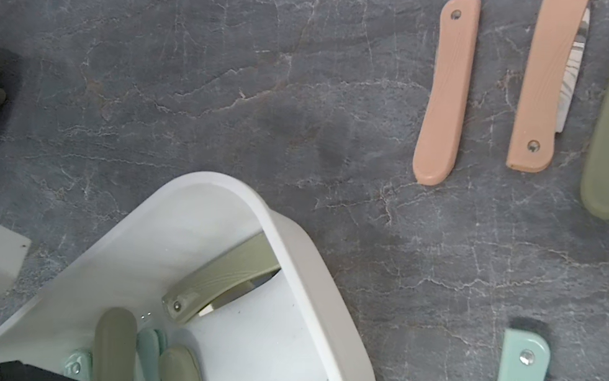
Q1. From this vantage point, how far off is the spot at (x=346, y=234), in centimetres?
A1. 24.6

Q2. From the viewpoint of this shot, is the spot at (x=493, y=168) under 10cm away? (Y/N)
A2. N

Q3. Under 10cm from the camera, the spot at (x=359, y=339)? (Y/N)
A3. N

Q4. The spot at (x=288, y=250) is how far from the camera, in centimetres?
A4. 18.7

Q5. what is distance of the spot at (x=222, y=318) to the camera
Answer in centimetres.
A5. 27.6

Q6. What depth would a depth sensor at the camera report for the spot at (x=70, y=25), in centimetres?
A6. 42.0

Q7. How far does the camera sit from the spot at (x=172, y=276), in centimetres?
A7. 29.4

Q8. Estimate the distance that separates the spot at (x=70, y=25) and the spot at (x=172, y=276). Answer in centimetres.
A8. 24.4

